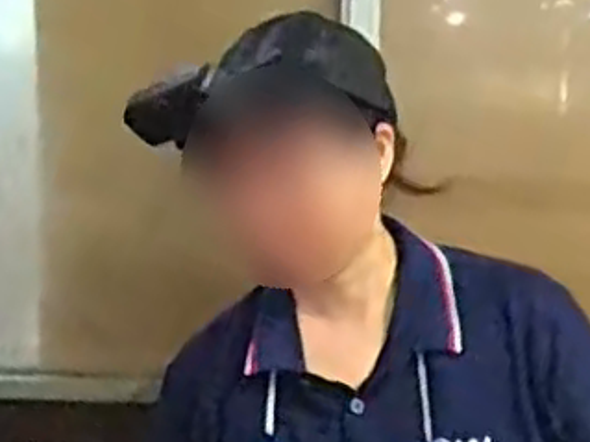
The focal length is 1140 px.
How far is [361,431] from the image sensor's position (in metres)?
1.030

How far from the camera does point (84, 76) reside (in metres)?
1.474

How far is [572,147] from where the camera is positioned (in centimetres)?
138.5

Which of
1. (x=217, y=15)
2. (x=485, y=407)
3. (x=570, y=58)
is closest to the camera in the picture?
(x=485, y=407)

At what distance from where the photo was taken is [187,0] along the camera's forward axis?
1.540m

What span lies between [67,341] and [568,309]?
74.9cm

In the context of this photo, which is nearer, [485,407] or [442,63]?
[485,407]

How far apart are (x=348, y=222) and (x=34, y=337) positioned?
66.3cm

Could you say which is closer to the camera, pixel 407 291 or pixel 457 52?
pixel 407 291

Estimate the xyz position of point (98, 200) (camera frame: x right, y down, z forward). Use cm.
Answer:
(-26.5, -2.8, 153.3)

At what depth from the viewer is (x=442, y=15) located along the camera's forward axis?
138.1 cm

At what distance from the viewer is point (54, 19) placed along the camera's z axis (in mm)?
1439

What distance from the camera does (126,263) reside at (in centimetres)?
157.5

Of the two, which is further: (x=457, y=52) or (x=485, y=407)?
(x=457, y=52)

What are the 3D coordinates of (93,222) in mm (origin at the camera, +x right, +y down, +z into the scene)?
(-273, 2, 1536)

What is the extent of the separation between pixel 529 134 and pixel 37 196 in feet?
2.042

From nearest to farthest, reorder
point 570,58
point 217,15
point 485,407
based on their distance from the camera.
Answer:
point 485,407
point 570,58
point 217,15

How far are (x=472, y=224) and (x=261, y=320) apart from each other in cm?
36.9

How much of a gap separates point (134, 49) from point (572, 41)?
54.9 cm

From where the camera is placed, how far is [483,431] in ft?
3.315

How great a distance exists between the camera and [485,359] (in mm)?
1020

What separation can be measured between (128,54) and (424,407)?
2.334 ft

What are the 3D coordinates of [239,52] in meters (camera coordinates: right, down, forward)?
(-0.051, -0.153, 1.042)
